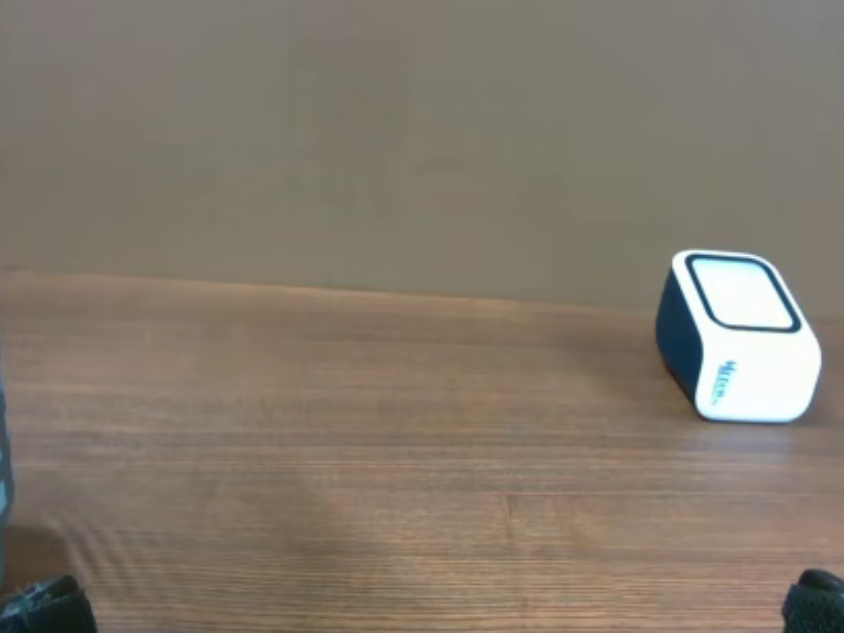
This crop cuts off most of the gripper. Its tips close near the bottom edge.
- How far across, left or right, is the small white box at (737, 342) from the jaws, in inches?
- right 8.0 inches
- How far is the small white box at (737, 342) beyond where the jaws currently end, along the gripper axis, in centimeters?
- 35.4 centimeters
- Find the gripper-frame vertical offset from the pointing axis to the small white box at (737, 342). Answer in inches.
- down 4.4 inches
